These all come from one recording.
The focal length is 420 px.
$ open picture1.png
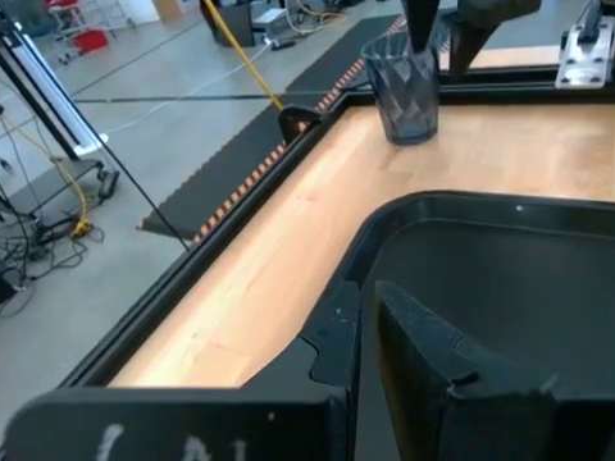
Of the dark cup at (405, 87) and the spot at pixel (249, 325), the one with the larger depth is the dark cup at (405, 87).
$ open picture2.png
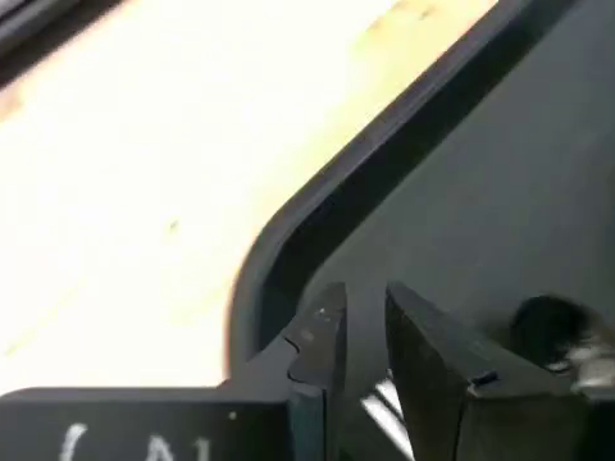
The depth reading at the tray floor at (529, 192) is 170 millimetres.
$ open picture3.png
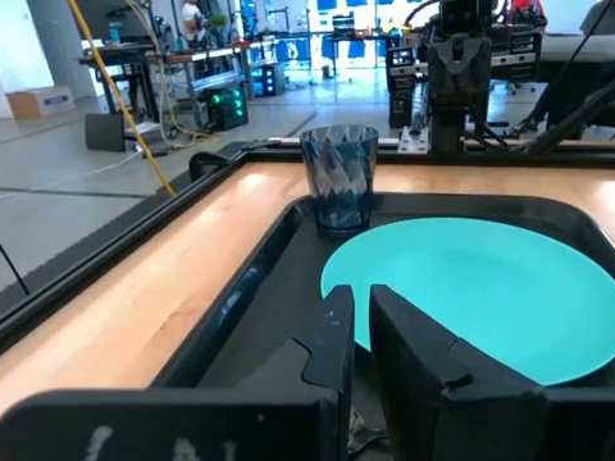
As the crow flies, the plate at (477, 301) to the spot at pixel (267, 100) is 5775 millimetres.
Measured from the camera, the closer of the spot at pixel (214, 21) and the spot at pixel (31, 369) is the spot at pixel (31, 369).
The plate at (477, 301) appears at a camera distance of 360 millimetres.
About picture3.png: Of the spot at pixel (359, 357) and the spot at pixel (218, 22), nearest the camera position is the spot at pixel (359, 357).
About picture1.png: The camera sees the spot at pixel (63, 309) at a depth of 1865 millimetres.
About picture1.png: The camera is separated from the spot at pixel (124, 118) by 3724 millimetres.
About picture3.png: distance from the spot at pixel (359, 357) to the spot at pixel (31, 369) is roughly 258 millimetres
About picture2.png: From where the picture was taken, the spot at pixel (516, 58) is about 193 millimetres away.
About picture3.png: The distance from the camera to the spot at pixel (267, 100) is 5781 millimetres.
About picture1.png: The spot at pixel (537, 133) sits 457 millimetres from the camera.
